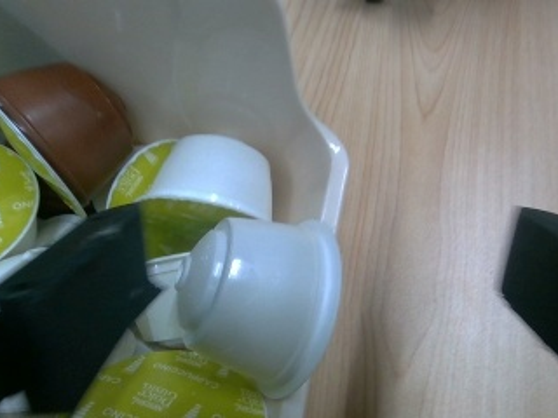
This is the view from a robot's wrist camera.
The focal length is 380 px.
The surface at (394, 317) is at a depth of 158mm.
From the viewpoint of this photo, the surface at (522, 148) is 179mm away.
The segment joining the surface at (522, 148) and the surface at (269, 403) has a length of 164mm.
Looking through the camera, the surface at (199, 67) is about 118mm away.
